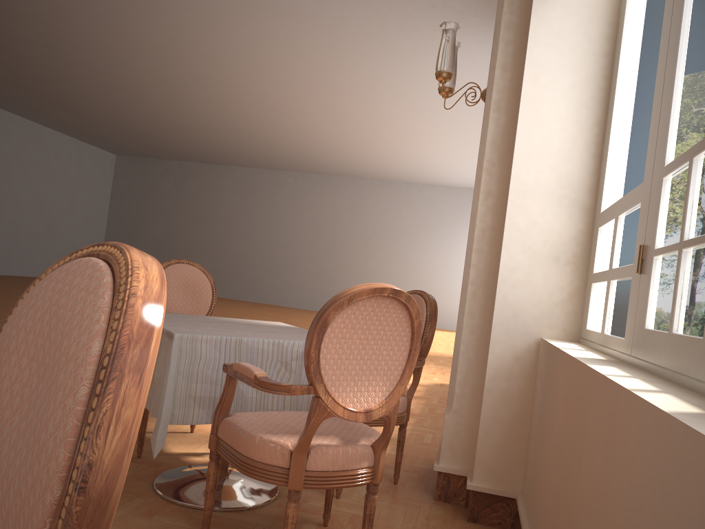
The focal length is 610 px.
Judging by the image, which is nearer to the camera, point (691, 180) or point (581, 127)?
point (691, 180)

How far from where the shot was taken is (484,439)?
8.32 ft

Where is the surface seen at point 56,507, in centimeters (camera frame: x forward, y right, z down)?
(62, -30, 24)

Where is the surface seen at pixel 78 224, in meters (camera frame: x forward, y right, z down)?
(17.95, -8.07, -1.40)

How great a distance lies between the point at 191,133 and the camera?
14714 millimetres

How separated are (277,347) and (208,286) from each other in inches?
49.8

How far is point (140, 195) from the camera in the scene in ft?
62.6

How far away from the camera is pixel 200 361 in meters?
2.08

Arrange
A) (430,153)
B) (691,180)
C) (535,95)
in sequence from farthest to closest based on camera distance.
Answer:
(430,153)
(535,95)
(691,180)

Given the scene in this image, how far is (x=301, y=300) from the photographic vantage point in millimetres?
17872

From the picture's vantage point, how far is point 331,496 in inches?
90.1

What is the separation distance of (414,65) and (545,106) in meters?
6.19

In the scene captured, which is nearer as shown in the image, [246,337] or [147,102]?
[246,337]

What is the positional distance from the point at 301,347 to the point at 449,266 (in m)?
15.1

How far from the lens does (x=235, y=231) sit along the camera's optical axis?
1839cm

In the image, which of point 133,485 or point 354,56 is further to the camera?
point 354,56

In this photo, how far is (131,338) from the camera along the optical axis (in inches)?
24.7

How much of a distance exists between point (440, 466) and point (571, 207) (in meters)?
1.26

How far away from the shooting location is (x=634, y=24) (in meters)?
2.22

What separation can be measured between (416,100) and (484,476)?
8.21 meters

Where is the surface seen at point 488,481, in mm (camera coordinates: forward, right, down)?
(2524, 562, 865)

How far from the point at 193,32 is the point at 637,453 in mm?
8500

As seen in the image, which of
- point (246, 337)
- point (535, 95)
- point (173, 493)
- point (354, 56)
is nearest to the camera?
point (246, 337)
